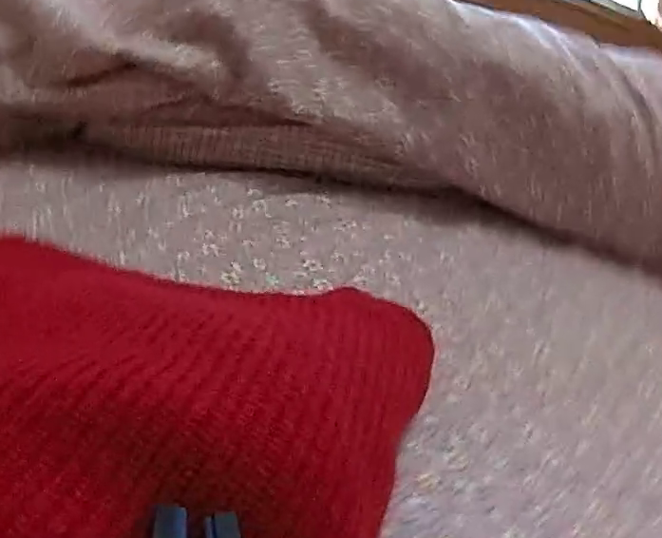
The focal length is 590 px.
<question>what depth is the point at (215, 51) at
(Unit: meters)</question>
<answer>approximately 0.400 m</answer>
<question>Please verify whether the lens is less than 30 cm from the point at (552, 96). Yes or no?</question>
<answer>no</answer>
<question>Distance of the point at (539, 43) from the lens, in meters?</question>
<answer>approximately 0.416 m</answer>
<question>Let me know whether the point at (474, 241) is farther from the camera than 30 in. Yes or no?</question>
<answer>no</answer>
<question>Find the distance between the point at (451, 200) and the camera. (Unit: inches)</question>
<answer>approximately 18.7 in</answer>
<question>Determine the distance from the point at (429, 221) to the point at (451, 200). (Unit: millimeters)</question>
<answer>approximately 57 mm</answer>
